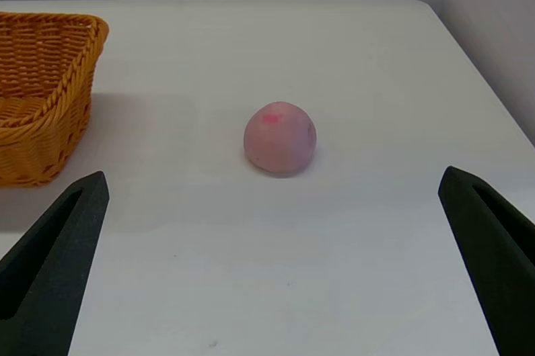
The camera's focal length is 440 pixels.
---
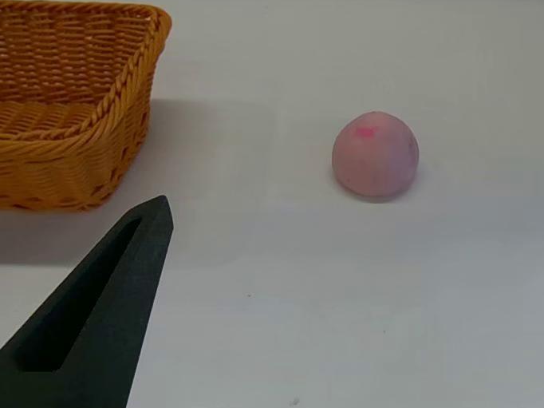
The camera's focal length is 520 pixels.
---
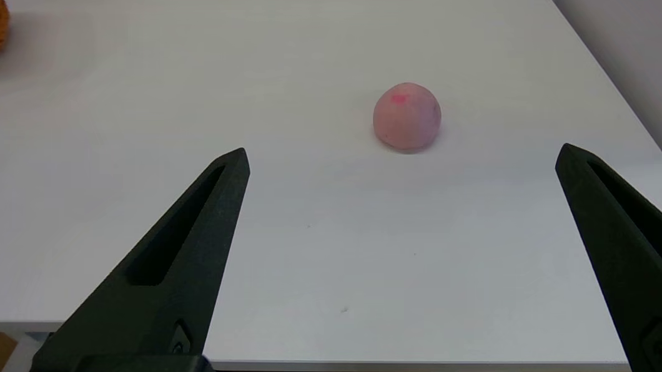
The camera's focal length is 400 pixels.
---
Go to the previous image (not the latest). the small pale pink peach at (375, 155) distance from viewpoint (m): 0.357
